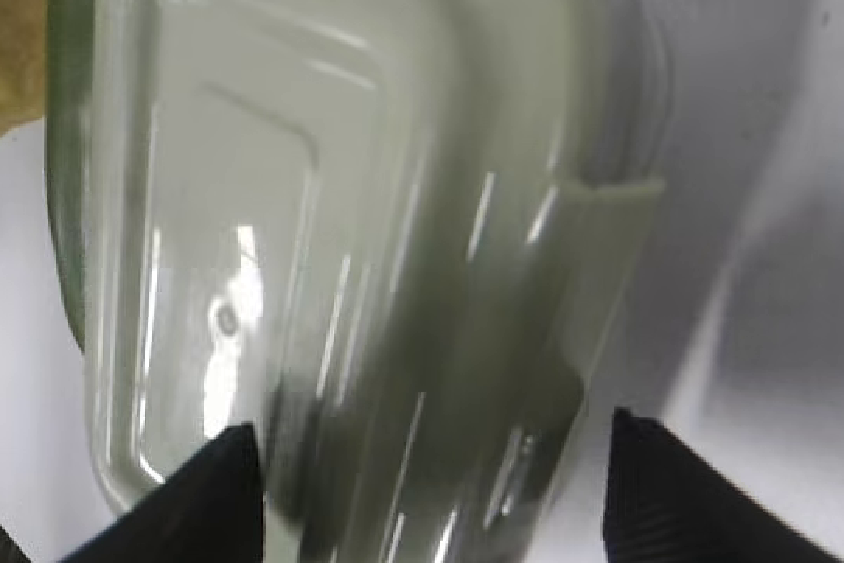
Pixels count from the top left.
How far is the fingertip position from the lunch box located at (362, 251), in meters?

0.038 meters.

